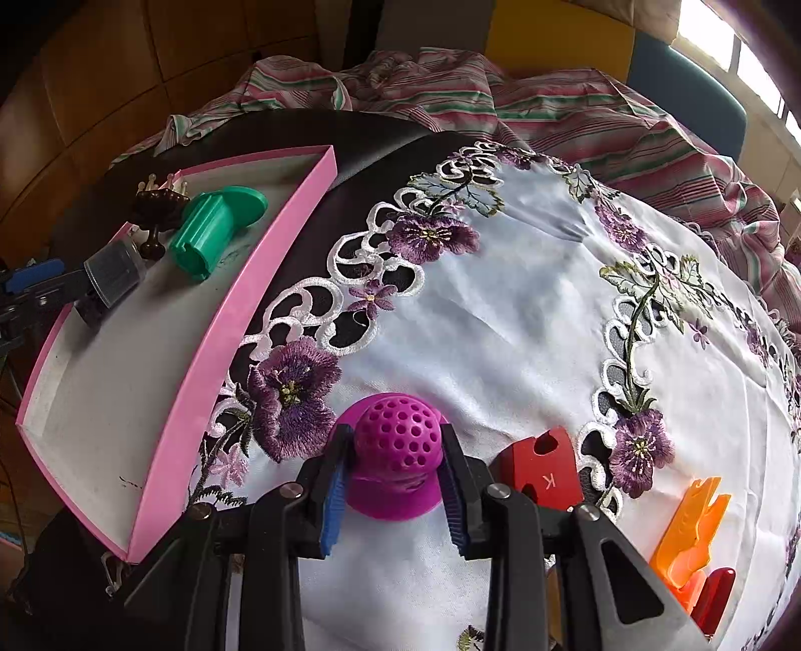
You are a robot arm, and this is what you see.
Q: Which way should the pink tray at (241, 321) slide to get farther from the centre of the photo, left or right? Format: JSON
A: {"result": "left"}
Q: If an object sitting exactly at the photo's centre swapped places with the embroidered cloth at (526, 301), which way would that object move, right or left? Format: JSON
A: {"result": "right"}
